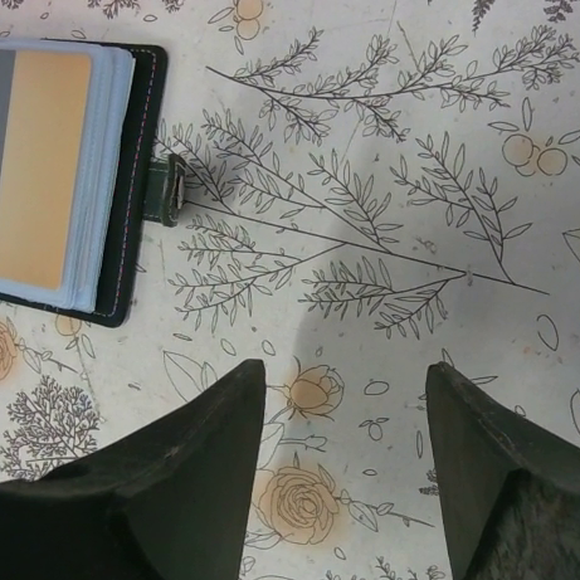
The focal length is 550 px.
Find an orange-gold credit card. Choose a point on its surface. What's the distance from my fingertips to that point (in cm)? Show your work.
Where the fingertips would meet: at (344, 375), depth ≈ 14.9 cm
Orange-gold credit card: at (33, 82), depth ≈ 20.0 cm
Ahead = object depth − fingertip depth = 20.0 − 14.9 = 5.1 cm
Right of the fingertips ≈ -11.6 cm
Down from the fingertips ≈ -10.2 cm
Distance = √(ahead² + right² + down²) = √(5.1² + (-11.6)² + (-10.2)²) = 16.3 cm
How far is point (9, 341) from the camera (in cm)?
22.1
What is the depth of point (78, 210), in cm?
19.7
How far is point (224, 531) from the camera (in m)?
0.102
